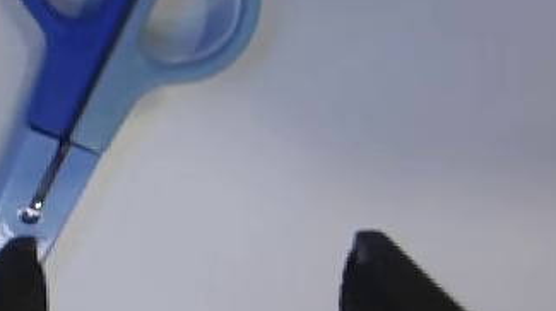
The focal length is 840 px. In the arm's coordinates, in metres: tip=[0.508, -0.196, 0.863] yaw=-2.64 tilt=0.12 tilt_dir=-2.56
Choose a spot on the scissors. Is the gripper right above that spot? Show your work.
Scissors: at (84, 64)
Going straight down, the gripper lands at: (149, 76)
Gap right in the image: about -0.014 m
Gap up in the image: about 0.004 m
Image right, in the arm's axes = (cos(yaw), sin(yaw)) = (cos(-2.64), sin(-2.64)) = (-0.877, -0.481)
Image up, in the arm's axes = (-sin(yaw), cos(yaw)) = (0.481, -0.877)
Move = gap right * image right + gap up * image up = -0.014 * (-0.877, -0.481) + 0.004 * (0.481, -0.877) = (0.014, 0.003) m
New position = tip + move = (0.508, -0.196) + (0.014, 0.003) = (0.522, -0.193) m
Length of the move = sqrt(0.014^2 + 0.003^2) = 0.014 m
Lined up (within 0.02 m)? 0.014 < 0.02, so yes
